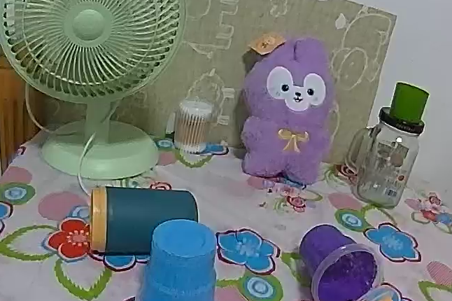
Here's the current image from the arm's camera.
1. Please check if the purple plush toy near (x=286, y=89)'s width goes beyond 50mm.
yes
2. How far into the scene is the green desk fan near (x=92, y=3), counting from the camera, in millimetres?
about 424mm
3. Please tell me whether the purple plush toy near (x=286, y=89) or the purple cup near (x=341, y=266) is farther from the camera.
the purple plush toy
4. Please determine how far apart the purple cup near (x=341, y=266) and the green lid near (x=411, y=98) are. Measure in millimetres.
about 297mm
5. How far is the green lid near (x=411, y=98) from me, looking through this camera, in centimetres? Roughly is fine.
about 55cm
